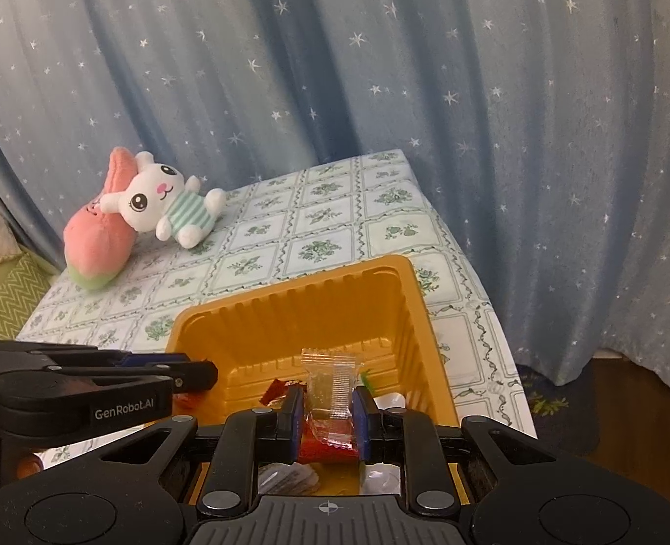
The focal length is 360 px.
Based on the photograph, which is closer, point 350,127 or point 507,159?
point 507,159

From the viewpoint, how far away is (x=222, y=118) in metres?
0.73

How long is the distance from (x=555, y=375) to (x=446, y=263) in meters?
0.81

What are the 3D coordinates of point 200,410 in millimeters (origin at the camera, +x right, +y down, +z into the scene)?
(-112, 113, 274)

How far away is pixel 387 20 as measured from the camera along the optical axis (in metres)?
0.51

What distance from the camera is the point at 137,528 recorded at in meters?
0.04

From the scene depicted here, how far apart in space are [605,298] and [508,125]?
50.8 centimetres

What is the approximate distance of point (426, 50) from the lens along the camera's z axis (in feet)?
1.82

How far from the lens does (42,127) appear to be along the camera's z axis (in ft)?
2.66

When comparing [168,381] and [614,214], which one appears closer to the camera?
[168,381]

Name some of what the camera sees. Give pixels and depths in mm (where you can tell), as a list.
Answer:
- tray [280,296]: 307 mm
- clear-wrapped snack [331,384]

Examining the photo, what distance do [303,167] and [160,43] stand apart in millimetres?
441

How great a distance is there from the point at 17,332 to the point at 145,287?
1011 millimetres

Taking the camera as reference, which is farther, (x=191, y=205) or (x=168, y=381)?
(x=191, y=205)

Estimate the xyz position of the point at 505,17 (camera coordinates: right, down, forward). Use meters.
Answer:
(0.285, -0.437, 0.457)

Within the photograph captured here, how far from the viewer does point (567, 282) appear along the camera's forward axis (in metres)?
0.72

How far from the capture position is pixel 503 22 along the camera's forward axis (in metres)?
0.46

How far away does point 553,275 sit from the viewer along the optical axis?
0.74 metres
